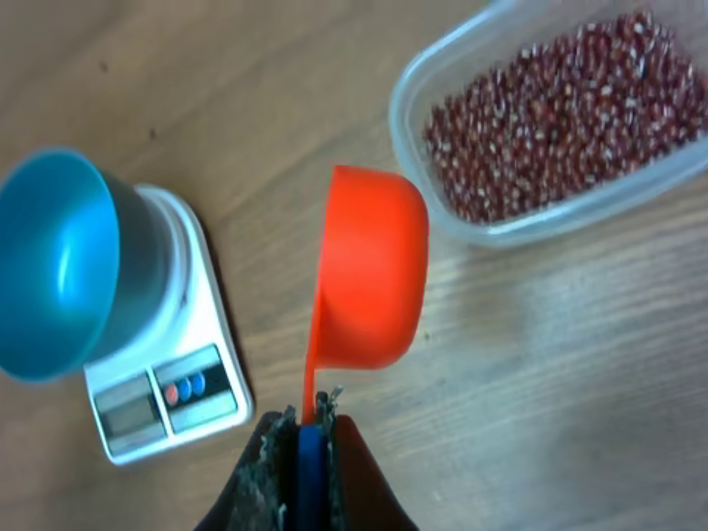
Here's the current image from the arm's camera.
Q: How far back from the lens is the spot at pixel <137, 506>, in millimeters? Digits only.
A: 393
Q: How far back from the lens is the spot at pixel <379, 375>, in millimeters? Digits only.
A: 327
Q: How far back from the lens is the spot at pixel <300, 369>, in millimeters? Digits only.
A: 350
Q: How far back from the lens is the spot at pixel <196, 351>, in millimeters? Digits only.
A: 362
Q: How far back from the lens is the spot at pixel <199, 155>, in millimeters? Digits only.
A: 414
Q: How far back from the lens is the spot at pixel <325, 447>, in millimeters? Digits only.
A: 78
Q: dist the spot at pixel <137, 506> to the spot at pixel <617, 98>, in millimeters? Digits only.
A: 453
